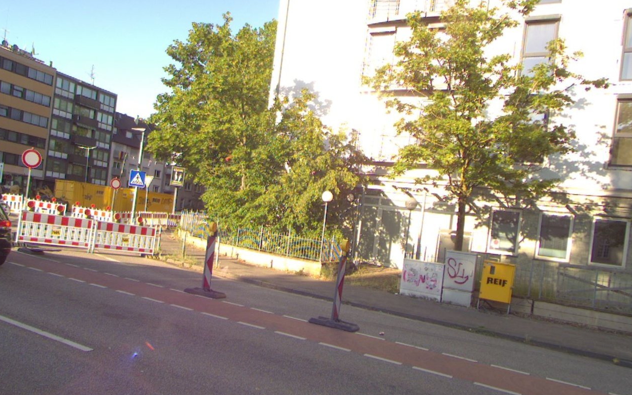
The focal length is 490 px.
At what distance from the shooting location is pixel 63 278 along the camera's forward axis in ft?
30.5

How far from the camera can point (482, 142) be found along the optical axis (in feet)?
46.1

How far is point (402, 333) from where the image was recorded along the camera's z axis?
360 inches

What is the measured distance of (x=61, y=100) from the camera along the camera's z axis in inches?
2634

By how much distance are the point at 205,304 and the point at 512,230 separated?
1342 cm

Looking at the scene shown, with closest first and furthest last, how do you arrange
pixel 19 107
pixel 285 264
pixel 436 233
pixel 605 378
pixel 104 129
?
1. pixel 605 378
2. pixel 285 264
3. pixel 436 233
4. pixel 19 107
5. pixel 104 129

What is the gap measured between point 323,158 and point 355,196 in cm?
390

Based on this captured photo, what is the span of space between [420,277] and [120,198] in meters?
38.9

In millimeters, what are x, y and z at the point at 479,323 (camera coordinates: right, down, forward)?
(3620, 2739, 11380)

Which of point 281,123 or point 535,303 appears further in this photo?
point 281,123

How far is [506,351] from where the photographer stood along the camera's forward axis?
29.8 feet

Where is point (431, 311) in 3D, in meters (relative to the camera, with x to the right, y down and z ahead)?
(2.75, 2.68, 12.17)

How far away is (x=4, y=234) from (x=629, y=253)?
18249 millimetres

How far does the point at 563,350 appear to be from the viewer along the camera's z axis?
10.1 meters

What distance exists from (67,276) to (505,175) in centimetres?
1211

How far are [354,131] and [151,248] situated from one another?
9537mm

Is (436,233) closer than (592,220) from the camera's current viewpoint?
No

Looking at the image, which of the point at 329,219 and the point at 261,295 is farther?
the point at 329,219

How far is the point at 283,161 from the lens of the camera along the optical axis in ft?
59.3

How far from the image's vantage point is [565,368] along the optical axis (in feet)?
26.5

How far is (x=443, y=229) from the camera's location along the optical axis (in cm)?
1950

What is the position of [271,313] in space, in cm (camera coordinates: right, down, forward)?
(-83, 206, 900)

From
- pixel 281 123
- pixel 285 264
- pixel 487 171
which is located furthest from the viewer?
pixel 281 123
